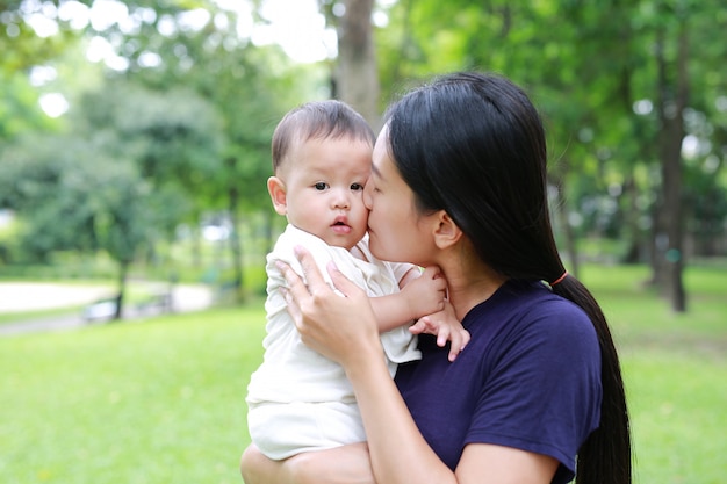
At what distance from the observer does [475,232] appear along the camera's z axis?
1.56 meters

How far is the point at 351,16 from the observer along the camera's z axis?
688 cm

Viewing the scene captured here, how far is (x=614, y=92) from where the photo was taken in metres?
17.0

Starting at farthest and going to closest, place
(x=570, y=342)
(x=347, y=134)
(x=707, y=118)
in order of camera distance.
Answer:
(x=707, y=118) > (x=347, y=134) > (x=570, y=342)

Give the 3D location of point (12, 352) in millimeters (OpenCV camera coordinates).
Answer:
(-5843, 1835, 12469)

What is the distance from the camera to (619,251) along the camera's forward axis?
1501 inches

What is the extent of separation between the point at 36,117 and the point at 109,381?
23.5m

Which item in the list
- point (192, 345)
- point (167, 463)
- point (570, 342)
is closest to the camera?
point (570, 342)

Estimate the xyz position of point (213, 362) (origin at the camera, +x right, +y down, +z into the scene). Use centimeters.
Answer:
(-216, 173, 1074)

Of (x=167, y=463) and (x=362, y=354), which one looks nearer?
(x=362, y=354)

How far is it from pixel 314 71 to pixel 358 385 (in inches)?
985

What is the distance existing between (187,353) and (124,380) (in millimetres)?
2089

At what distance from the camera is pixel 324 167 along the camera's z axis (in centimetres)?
195

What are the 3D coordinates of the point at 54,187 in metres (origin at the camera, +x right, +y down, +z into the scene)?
(-7.03, -1.24, 17.02)

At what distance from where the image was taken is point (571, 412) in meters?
1.44

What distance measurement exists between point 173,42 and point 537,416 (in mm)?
17267

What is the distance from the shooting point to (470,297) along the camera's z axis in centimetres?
173

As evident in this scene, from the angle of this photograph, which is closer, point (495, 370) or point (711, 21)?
point (495, 370)

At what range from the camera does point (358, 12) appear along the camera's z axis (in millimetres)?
6891

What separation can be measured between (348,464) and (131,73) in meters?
19.5

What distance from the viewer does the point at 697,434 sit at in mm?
6789

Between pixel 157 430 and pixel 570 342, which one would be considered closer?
pixel 570 342

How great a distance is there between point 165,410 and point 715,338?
8923mm
